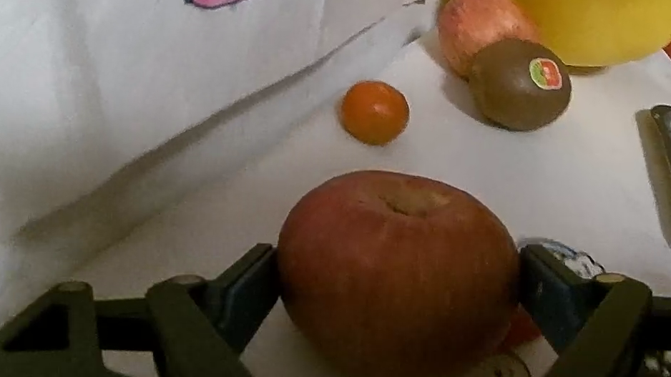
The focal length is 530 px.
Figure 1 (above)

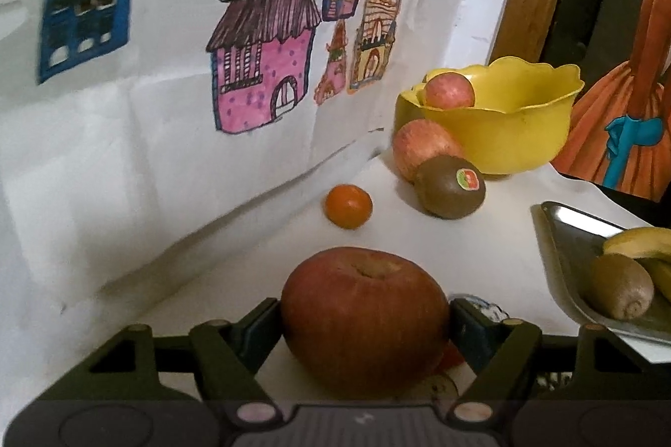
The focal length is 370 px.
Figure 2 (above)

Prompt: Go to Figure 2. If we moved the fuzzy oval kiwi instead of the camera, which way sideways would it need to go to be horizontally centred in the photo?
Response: left

